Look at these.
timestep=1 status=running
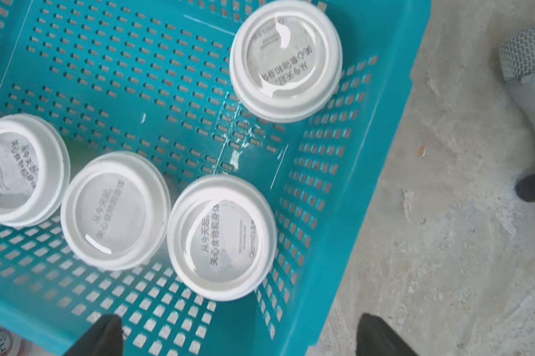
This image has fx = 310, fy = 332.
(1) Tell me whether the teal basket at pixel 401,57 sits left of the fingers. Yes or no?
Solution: no
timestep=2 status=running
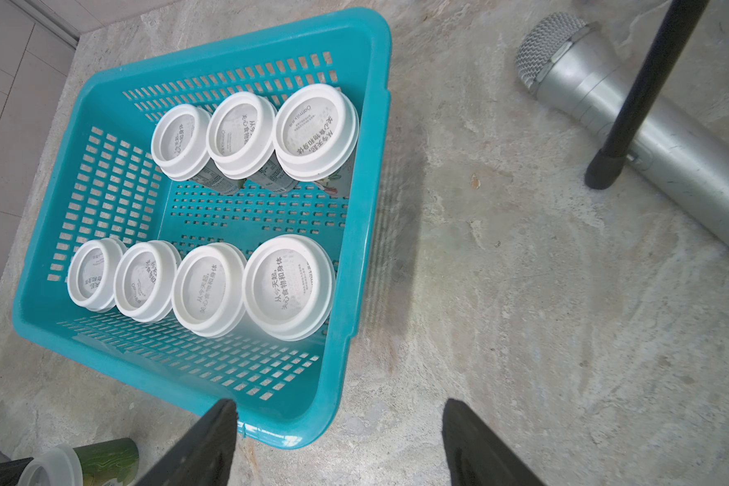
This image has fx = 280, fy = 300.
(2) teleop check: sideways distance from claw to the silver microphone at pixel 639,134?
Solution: 7.6 inches to the right
